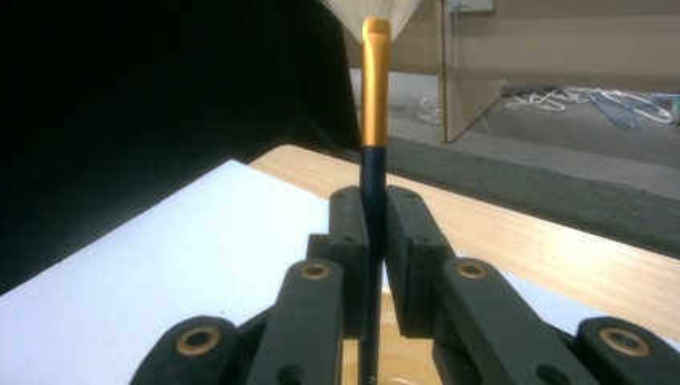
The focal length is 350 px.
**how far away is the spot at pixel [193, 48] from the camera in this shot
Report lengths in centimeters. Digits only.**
100

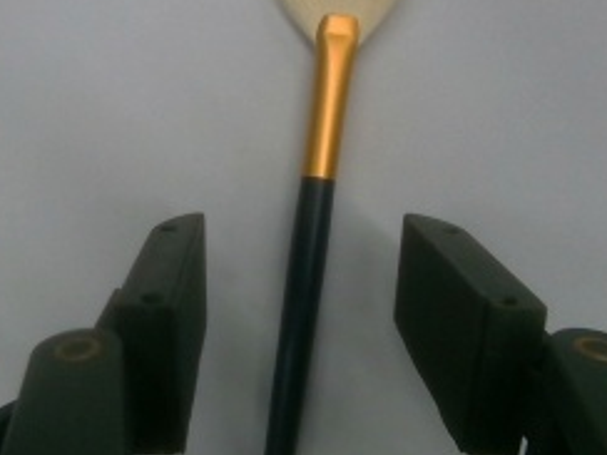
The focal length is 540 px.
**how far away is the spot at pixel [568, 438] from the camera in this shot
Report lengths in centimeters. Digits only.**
6

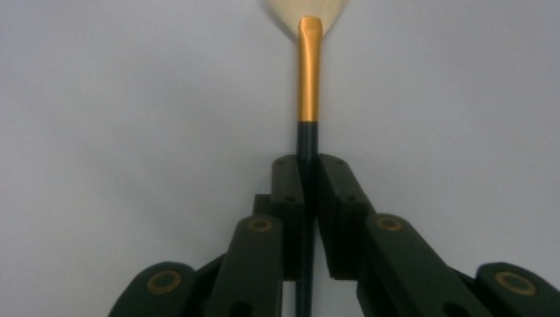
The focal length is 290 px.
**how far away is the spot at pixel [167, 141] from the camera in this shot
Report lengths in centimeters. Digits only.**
11

